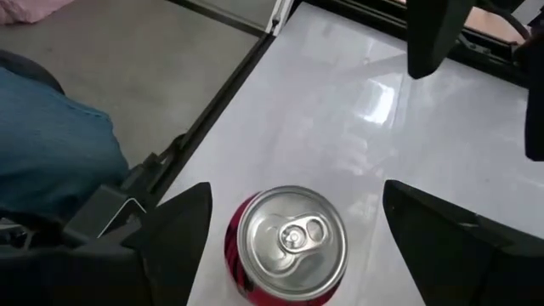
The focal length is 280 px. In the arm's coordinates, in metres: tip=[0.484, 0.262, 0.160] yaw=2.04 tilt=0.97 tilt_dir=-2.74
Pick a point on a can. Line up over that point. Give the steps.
Can: at (286, 240)
Spot straight below the gripper: (284, 227)
Error right in the image ≈ 0.000 m
Error up in the image ≈ -0.006 m
Image right, in the arm's axes = (cos(yaw), sin(yaw)) = (cos(2.04), sin(2.04)) = (-0.452, 0.892)
Image up, in the arm's axes = (-sin(yaw), cos(yaw)) = (-0.892, -0.452)
Move = error right * image right + error up * image up = 0.000 * (-0.452, 0.892) + (-0.006) * (-0.892, -0.452) = (0.005, 0.003) m
Goal = tip + move = (0.484, 0.262) + (0.005, 0.003) = (0.489, 0.265) m
Distance to move = sqrt(0.005^2 + 0.003^2) = 0.006 m
Lined up already (within 0.02 m)? 0.006 < 0.02, so yes
